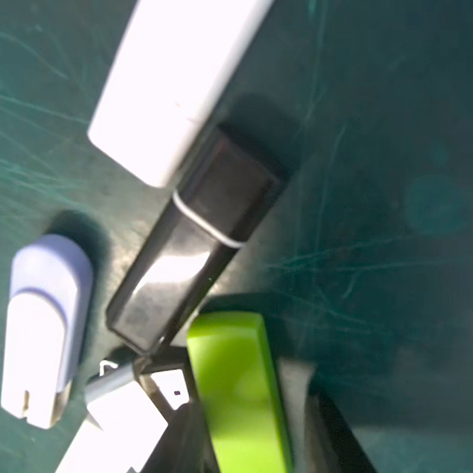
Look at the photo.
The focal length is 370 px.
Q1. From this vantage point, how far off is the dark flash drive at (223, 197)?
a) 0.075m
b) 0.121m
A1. a

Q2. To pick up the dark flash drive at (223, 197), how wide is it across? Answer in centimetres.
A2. 1.8cm

